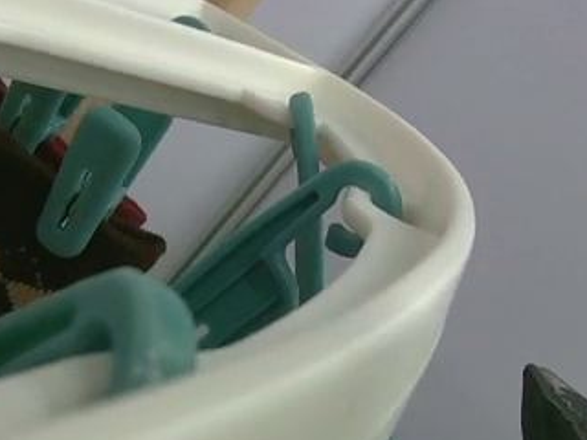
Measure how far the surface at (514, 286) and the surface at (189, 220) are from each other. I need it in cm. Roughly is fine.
roughly 44 cm

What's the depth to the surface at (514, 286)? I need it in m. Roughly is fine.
Somewhere near 0.82 m.

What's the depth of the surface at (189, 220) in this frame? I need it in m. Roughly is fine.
1.00 m, roughly.

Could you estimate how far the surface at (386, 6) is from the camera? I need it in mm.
I'd estimate 917 mm.

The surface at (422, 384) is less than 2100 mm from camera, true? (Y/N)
Y

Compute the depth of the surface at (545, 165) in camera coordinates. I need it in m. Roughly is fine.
The surface at (545, 165) sits about 0.81 m away.

